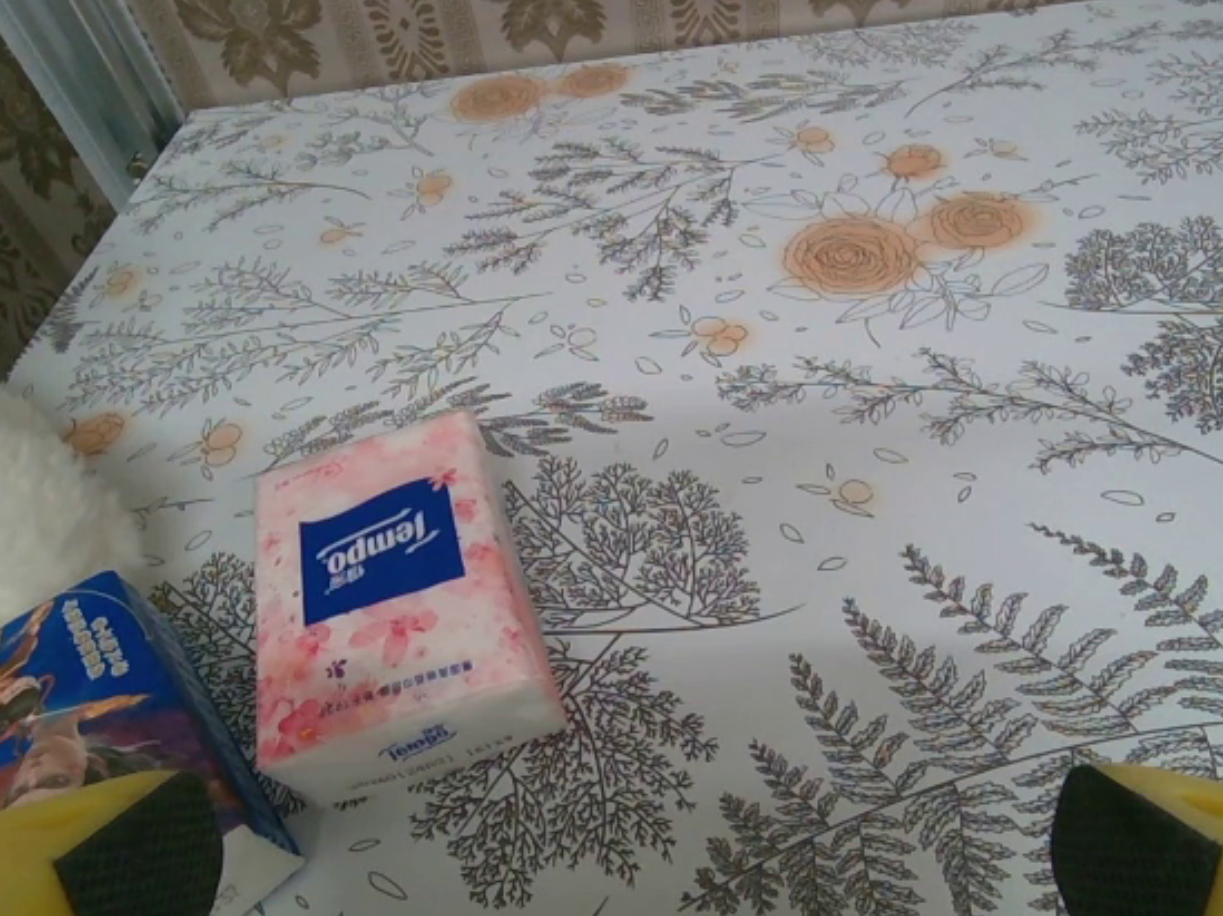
To pan the camera from the pink tissue pack at (399,616) toward the blue pack at (52,689), which way should it turn, right or left?

left

Which vertical rule-of-thirds line is the pink tissue pack at (399,616) farther from: left or right?

right

